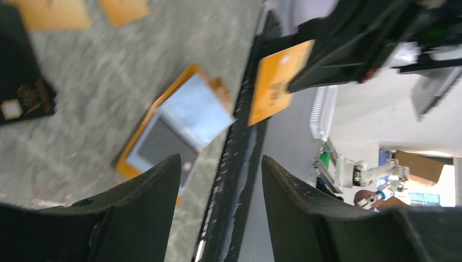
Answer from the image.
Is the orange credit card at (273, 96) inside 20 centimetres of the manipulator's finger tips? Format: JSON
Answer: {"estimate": true}
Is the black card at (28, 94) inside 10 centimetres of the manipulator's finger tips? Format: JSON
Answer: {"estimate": false}
